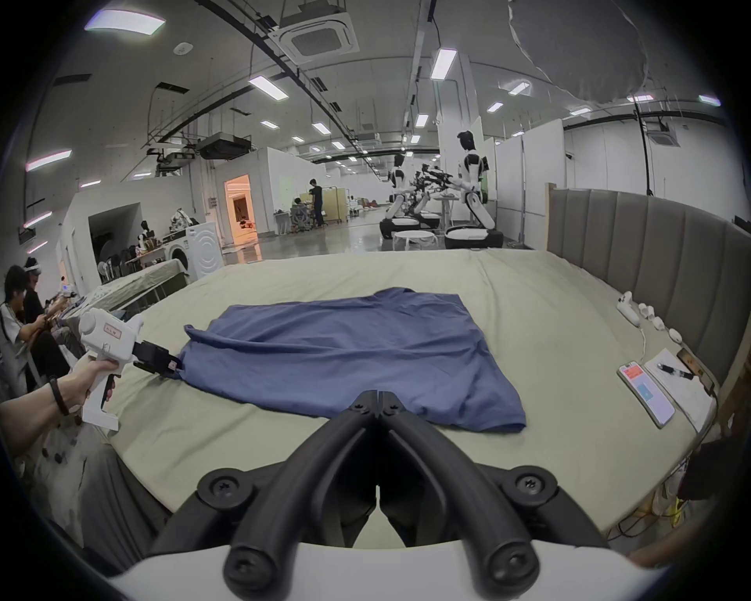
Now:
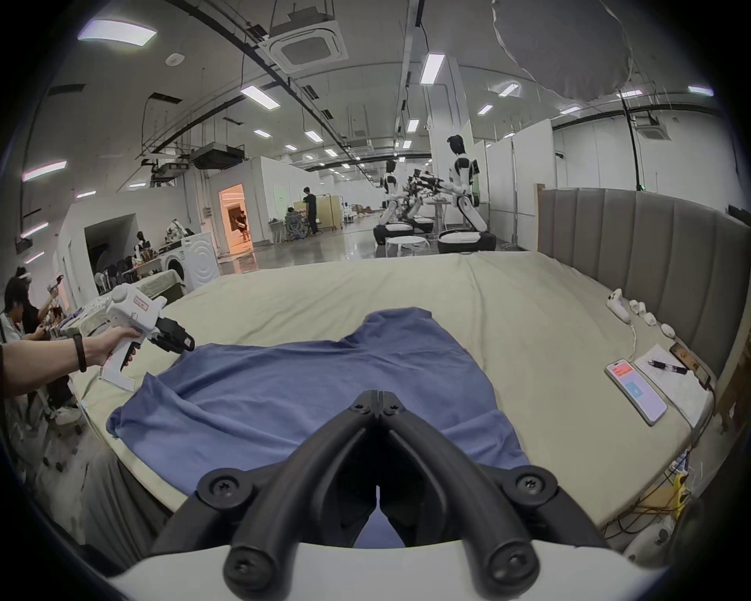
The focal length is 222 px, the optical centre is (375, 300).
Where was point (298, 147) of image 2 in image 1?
[305, 139]
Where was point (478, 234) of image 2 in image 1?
[485, 231]
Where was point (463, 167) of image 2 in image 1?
[473, 163]
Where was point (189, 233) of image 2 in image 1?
[194, 222]
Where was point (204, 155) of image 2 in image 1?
[210, 145]
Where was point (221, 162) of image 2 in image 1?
[228, 152]
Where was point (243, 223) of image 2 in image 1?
[248, 214]
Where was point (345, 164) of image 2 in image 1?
[352, 158]
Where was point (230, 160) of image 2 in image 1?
[236, 150]
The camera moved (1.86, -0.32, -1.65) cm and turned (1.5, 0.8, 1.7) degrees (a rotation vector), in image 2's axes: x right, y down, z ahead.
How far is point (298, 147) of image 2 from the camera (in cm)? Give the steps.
Same point in image 1: (305, 139)
Lens distortion: too large to triangulate
Depth ≈ 675.8 cm
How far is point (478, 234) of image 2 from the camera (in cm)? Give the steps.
Same point in image 1: (485, 231)
Lens distortion: too large to triangulate
Depth ≈ 236.9 cm
